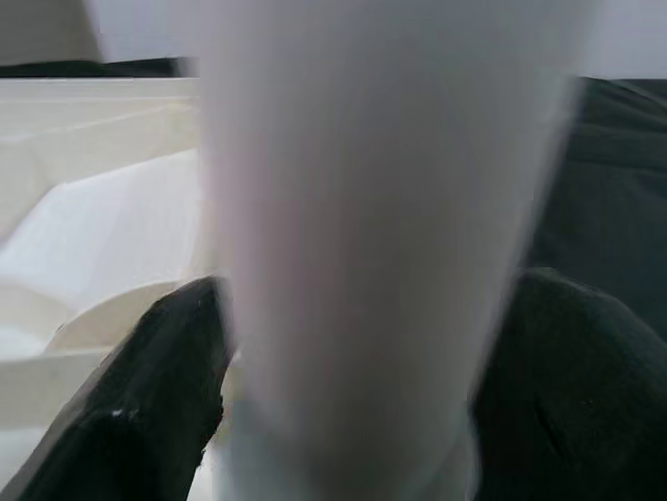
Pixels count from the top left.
Of the two, the surface at (23, 229) and the surface at (593, 334), the farther is the surface at (23, 229).
Measured from the camera, the surface at (535, 286) is 7.3 cm away.
Looking through the camera, the surface at (184, 310) is about 6.8 cm away.
The camera is separated from the surface at (603, 466) by 6.3 cm.
The range from the camera to the surface at (415, 473) is 6.9 cm.
In camera coordinates, the surface at (597, 292) has a depth of 7.3 cm.
